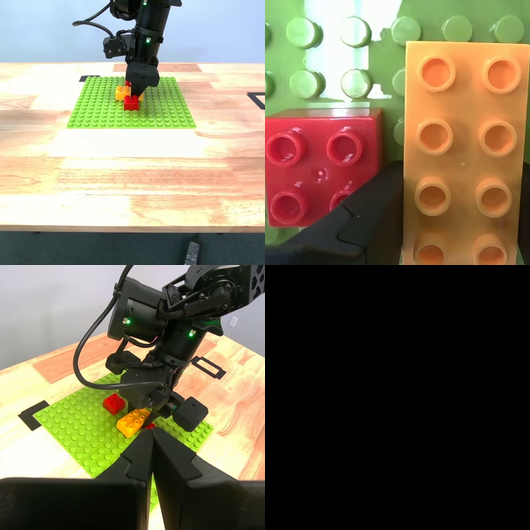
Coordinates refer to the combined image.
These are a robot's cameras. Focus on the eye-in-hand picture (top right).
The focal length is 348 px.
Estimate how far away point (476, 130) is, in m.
0.092
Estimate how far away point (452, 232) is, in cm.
9.8
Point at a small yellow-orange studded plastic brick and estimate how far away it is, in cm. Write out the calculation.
Pixel: (465, 155)
Opposite edges: (404, 157), (523, 160)
Size in pixels = √((523 - 404)² + (160 - 157)²) = 119 px
True size ≈ 3.2 cm
Distance = focal length × true size / size in pixels = 348 × 3.2 / 119 = 9.4 cm
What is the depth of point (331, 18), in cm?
11.0
